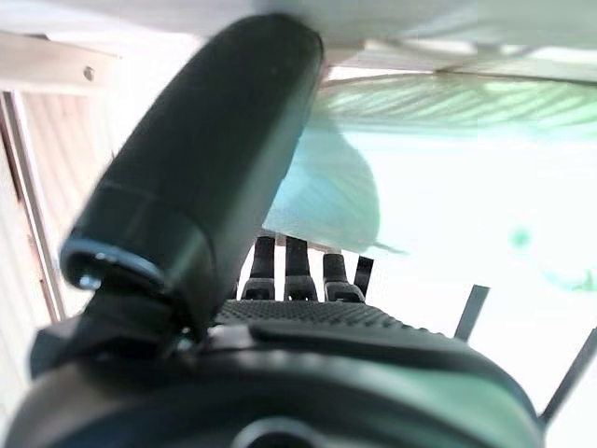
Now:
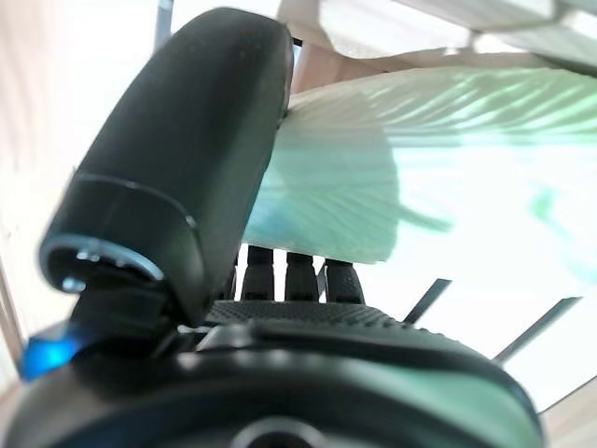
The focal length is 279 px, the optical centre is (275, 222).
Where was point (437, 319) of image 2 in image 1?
[487, 343]
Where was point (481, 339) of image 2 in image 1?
[547, 358]
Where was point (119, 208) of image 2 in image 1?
on the gripper
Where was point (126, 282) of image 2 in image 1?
on the gripper
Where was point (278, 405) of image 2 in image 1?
on the gripper
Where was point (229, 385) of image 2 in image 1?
on the gripper
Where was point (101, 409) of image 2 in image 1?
on the gripper
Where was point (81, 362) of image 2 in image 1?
on the gripper
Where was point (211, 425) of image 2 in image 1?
on the gripper
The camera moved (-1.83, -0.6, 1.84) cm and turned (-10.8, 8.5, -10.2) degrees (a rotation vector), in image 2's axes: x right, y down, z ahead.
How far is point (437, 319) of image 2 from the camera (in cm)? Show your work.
Match in image 1: (487, 343)
Lens distortion: small
Corrected for the turn = (487, 343) rotated by (10.8, -8.5, 10.2) degrees = (401, 304)
Parallax in x = 401 − 437 = -36 px
Pixels from centre = 401 − 275 = 126 px
Depth = (focal length × move right − pixels from centre × move ahead) ÷ parallax = (279 × (-1.83) − 126 × 1.84) ÷ (-36) = (-510.57 − 231.84) ÷ (-36) = -742.41 ÷ (-36) = 20.6 cm
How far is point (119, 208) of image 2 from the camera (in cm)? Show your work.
Match in image 1: it moves with the camera, so can't triangulate
Depth ≈ 5.1 cm
